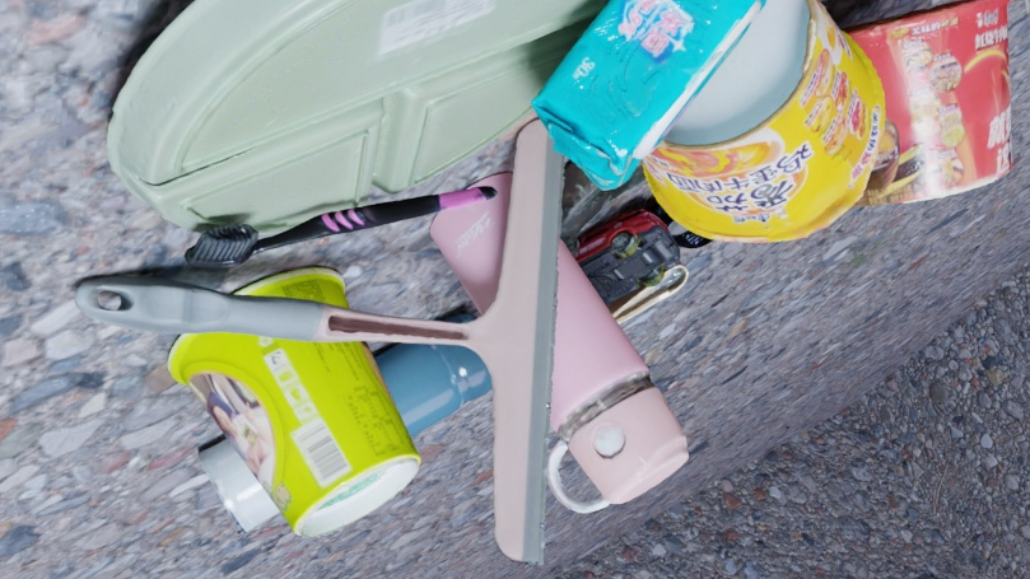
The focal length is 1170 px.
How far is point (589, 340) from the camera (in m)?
0.651
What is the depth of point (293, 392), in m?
0.605
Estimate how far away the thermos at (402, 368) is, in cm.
81.9
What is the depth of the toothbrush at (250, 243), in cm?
54.9
